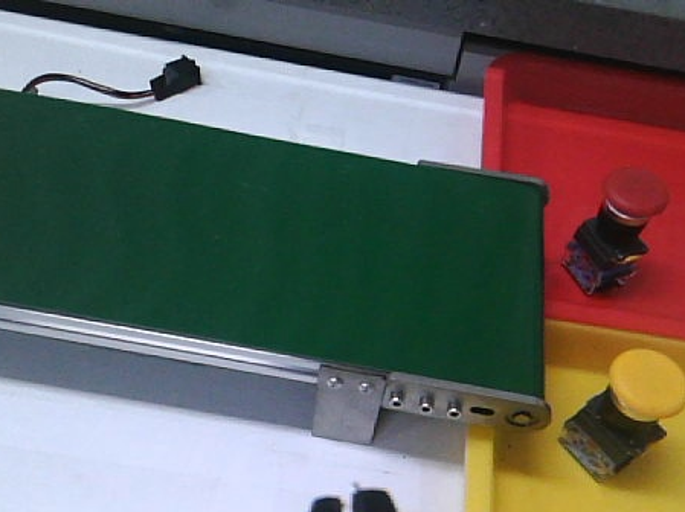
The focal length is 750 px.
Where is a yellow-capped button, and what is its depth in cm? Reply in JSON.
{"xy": [649, 384], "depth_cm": 36.1}
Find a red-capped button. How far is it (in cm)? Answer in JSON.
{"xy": [635, 194], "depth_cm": 43.3}
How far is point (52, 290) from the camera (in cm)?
36.9
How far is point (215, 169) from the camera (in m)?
0.425
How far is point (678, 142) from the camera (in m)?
0.585
